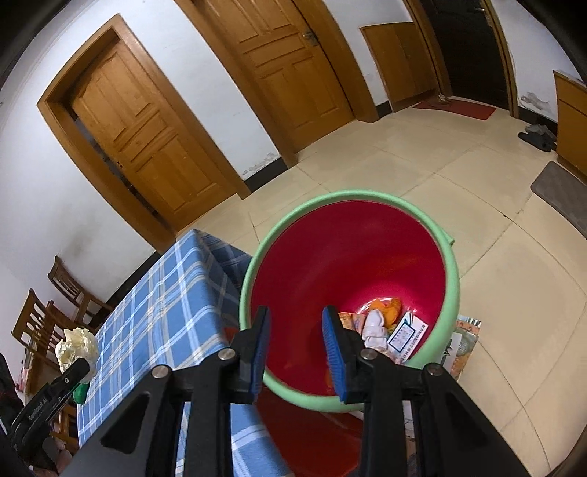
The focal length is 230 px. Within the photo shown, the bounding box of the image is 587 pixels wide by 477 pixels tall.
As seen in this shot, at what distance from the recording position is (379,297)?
1.345 feet

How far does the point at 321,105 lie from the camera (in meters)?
1.699

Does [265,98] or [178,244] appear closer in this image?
[178,244]

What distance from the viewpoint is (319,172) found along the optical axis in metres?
1.478

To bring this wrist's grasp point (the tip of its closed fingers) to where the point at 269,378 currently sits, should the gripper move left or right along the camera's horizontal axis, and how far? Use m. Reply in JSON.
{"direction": "left", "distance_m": 0.025}

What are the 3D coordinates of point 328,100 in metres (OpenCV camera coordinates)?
(0.312, -1.413, 1.695)

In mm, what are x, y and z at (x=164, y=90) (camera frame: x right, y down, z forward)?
(-891, -1128, 1041)

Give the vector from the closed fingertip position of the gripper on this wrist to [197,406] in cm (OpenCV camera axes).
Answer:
(-2.9, 0.7, -7.9)

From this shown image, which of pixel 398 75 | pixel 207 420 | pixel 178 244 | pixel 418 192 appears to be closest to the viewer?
pixel 207 420

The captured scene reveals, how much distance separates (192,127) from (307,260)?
4.958ft

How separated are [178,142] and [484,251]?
6.814 feet

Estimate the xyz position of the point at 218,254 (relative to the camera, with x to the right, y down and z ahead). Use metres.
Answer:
(-0.161, -0.002, 0.458)

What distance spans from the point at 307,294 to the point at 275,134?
5.044 feet

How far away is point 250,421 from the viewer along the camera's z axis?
136 mm

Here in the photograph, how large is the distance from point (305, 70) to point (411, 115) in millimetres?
996

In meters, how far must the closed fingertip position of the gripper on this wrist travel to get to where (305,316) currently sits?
0.248

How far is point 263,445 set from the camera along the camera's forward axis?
0.390 ft

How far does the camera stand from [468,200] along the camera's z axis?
0.769 meters

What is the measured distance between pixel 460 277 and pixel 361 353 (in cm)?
76.9

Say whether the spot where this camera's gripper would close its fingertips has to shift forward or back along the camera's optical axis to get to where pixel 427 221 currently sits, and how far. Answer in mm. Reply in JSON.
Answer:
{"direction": "forward", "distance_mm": 61}

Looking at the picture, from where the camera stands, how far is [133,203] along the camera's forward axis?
1.563m

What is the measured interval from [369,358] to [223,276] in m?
0.403

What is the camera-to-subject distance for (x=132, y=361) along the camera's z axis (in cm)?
25.4

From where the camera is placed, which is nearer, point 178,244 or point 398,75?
point 178,244

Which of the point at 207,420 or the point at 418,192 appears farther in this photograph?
the point at 418,192

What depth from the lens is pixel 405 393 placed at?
0.204 feet

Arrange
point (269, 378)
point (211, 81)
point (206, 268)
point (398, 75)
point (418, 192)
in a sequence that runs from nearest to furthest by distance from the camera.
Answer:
point (269, 378)
point (206, 268)
point (418, 192)
point (211, 81)
point (398, 75)
